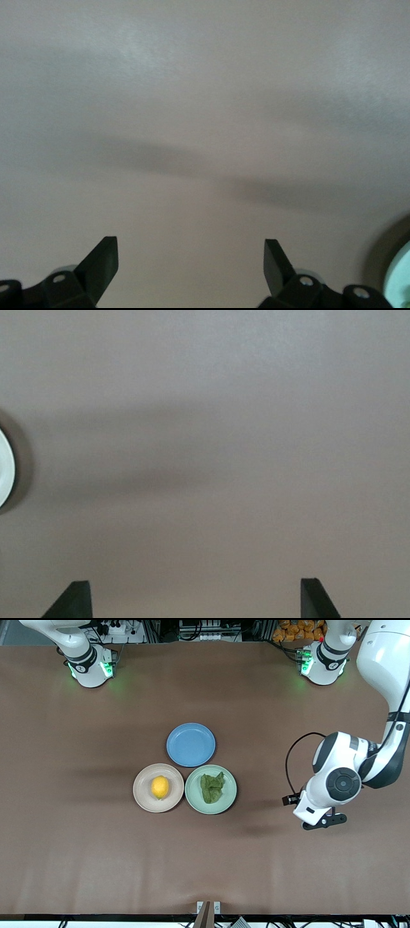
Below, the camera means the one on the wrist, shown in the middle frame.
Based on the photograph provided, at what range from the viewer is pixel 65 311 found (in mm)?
512

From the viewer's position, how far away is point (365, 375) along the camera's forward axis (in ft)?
1.773

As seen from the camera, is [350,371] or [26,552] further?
[26,552]

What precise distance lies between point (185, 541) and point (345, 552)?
11.18 inches

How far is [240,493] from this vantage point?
0.591 m

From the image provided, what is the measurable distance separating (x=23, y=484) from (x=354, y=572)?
1.921 feet

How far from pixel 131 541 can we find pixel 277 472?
272mm

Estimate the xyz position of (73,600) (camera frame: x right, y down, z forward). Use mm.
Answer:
(-48, 50, 134)

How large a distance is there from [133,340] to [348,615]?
2.008 ft

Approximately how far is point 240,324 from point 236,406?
0.121 m

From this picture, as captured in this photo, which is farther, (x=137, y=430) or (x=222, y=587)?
(x=222, y=587)

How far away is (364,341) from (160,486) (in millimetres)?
390

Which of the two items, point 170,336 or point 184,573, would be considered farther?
point 184,573

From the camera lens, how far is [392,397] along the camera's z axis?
1.806 feet

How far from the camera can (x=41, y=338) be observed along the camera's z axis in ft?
1.711

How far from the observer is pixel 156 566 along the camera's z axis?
0.626 m

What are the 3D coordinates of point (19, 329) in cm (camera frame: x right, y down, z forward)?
(-26.9, -19.4, 51.8)

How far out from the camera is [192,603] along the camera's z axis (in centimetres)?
64.7

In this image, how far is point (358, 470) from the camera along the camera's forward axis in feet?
1.912

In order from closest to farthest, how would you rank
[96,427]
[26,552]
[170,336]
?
[170,336]
[96,427]
[26,552]

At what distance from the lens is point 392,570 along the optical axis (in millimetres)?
636

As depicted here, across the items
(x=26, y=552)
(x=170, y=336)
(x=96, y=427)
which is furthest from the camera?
(x=26, y=552)

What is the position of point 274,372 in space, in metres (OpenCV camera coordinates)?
(0.107, -0.140, 0.538)
